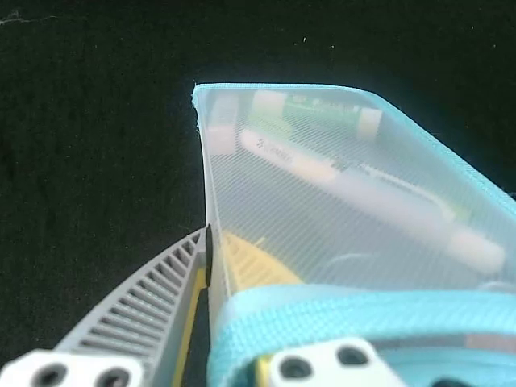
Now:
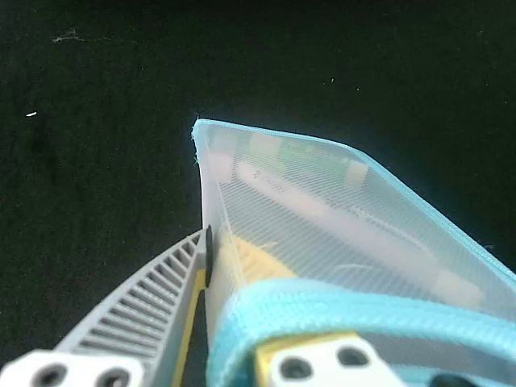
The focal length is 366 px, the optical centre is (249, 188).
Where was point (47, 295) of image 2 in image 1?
[19, 298]
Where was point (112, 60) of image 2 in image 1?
[62, 40]
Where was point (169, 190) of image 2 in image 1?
[138, 176]
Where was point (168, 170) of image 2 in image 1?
[134, 154]
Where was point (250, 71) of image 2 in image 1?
[213, 38]
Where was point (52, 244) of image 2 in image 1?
[17, 245]
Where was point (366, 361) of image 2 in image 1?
on the gripper
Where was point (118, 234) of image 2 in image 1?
[88, 227]
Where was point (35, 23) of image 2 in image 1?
out of view
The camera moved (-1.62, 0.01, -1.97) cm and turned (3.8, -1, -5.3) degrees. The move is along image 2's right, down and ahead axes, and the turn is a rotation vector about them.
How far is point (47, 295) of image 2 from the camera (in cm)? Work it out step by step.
In image 1: (19, 298)
Lens distortion: small
Without the rotation = (19, 298) rotated by (-3.8, 1, 5.3) degrees = (13, 302)
Parallax in x = 13 - 47 = -34 px
Pixels from centre = 13 - 249 = -236 px
Depth = (focal length × move right - pixels from centre × move ahead) / parallax = (366 × (-1.62) - (-236) × (-1.97)) / (-34) = (-592.92 - 464.92) / (-34) = -1057.84 / (-34) = 31.1 cm
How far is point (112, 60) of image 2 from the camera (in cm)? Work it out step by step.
In image 1: (62, 40)
Lens distortion: small
Without the rotation = (62, 40) rotated by (-3.8, 1, 5.3) degrees = (87, 53)
Parallax in x = 87 - 112 = -25 px
Pixels from centre = 87 - 249 = -162 px
Depth = (focal length × move right - pixels from centre × move ahead) / parallax = (366 × (-1.62) - (-162) × (-1.97)) / (-25) = (-592.92 - 319.14) / (-25) = -912.06 / (-25) = 36.5 cm
